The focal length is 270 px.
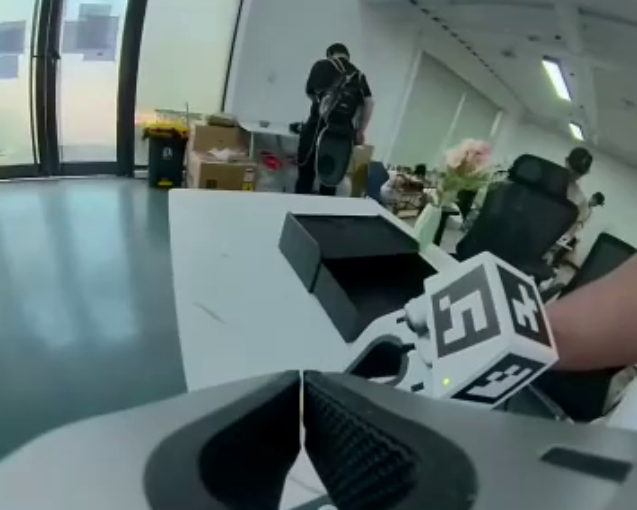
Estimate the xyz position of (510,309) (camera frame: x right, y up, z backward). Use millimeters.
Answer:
(116, -34, -146)

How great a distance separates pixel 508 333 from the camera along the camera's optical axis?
0.14m

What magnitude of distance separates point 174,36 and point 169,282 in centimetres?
235.0

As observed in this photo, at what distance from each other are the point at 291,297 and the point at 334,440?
347 millimetres

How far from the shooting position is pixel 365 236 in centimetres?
53.5

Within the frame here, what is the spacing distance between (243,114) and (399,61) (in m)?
2.21

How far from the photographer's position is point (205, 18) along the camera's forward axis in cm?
196.0

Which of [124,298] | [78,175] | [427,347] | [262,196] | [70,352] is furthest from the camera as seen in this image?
[78,175]

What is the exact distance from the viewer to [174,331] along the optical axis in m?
1.19

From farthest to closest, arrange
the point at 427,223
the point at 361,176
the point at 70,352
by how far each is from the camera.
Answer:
the point at 361,176 > the point at 70,352 > the point at 427,223

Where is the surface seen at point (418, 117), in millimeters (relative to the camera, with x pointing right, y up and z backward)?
(1565, 2088, -3751)

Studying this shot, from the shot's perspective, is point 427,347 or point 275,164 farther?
point 275,164

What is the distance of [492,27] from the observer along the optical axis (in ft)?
7.64

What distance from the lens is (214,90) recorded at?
7.958ft

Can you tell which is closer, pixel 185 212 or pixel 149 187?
pixel 185 212

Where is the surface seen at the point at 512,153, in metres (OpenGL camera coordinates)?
(3.737, 1.887, -4.405)

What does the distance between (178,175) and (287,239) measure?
2.46m

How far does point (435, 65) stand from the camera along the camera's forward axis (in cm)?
333.3

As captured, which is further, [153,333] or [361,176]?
[361,176]

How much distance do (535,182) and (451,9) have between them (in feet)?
8.92

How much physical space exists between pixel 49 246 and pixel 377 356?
2.10m

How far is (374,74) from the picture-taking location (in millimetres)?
2940

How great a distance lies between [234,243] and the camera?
51.8cm
